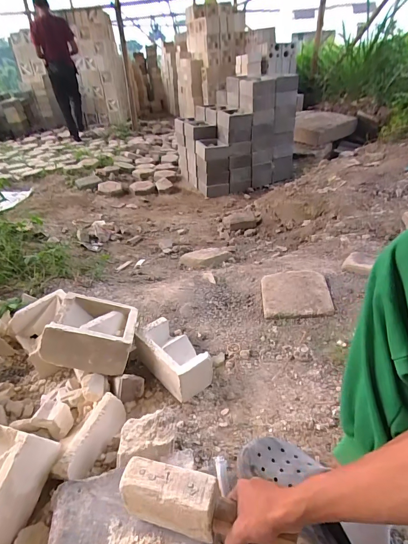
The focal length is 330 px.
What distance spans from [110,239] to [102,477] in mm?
1568

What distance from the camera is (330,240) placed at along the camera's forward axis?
4.621 feet

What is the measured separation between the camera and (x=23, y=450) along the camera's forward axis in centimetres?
57.6

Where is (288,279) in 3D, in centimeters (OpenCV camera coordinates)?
(27.1, 2.3, 105.0)

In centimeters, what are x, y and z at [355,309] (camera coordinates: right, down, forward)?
(44.0, 10.8, 95.3)

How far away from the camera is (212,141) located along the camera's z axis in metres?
2.435

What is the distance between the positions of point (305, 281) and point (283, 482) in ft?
2.001

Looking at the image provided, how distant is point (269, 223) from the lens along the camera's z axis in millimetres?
2014

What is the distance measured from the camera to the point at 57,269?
4.228ft

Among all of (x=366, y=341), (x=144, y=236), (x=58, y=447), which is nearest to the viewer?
(x=366, y=341)

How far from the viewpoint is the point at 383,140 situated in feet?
7.089

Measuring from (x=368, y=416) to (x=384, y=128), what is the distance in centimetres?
238.7

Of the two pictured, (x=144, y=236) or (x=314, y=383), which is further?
(x=144, y=236)

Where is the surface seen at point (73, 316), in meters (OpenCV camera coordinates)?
(-0.342, 0.115, 0.858)

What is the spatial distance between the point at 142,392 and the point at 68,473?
0.230 metres

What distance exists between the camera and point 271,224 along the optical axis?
6.569 feet

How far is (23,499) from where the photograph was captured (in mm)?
570

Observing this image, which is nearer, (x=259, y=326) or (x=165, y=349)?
(x=165, y=349)

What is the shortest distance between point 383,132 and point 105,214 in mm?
1988

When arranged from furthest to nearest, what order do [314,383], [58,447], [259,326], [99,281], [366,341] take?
[99,281]
[259,326]
[314,383]
[58,447]
[366,341]

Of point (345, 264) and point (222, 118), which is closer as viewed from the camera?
point (345, 264)

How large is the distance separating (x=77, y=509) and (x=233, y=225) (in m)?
1.676

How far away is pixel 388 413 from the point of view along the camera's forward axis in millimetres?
419
